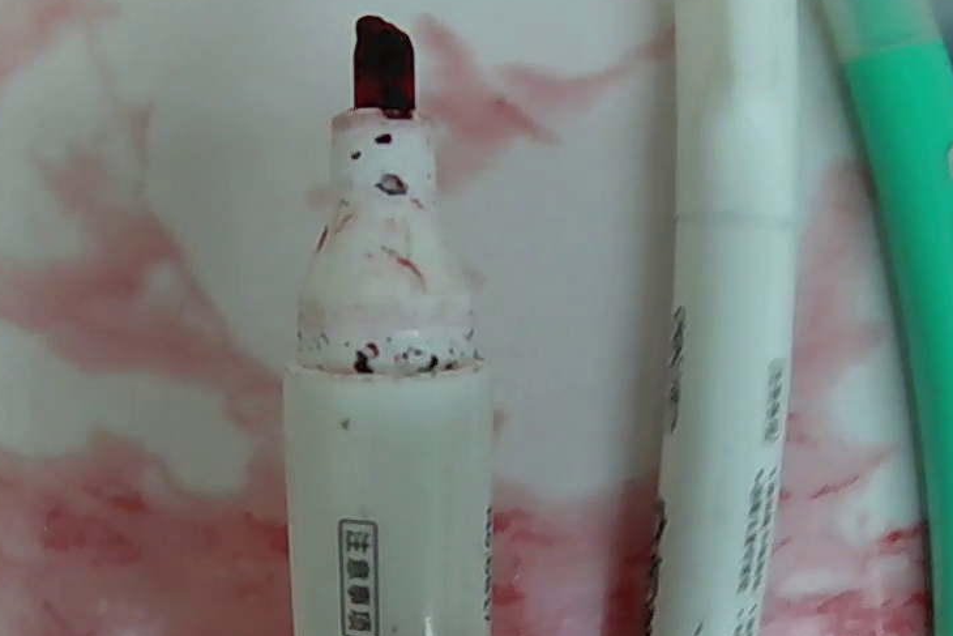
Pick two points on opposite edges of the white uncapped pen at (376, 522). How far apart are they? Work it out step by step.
Real size: about 1.5 cm
Opposite edges: (289, 522), (491, 522)
Apparent size = 491 - 289 = 202 px
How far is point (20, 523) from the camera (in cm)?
10.4
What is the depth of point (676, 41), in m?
0.101
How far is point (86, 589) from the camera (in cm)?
10.5
